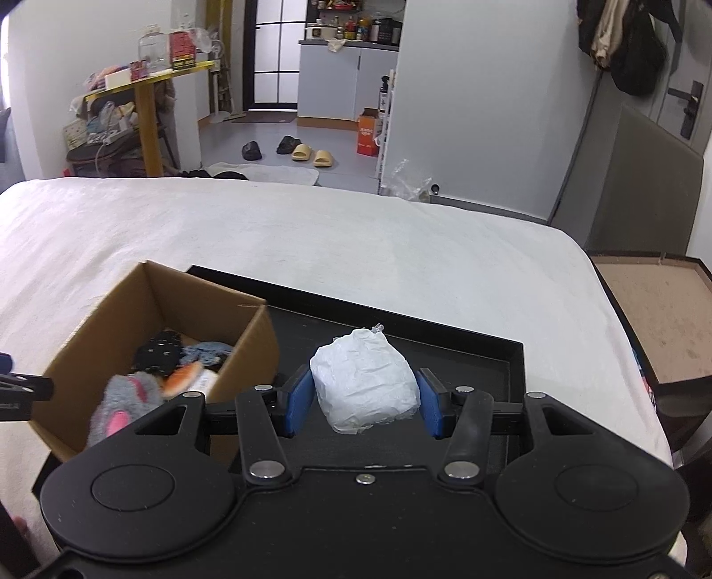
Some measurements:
The camera's distance to the black tray near (490, 356) comes out to 345 mm.
The camera depth at the cardboard box near (249, 339) is 233 mm.
The depth of the spot at pixel (534, 177) is 1391 mm.
A string stretched from the cardboard box near (249, 339) to the black tray near (490, 356) would measure 253 mm.
The camera depth at the spot at pixel (610, 106) is 918 mm.
Along the camera's viewing axis, the spot at pixel (315, 311) is 367 mm out.
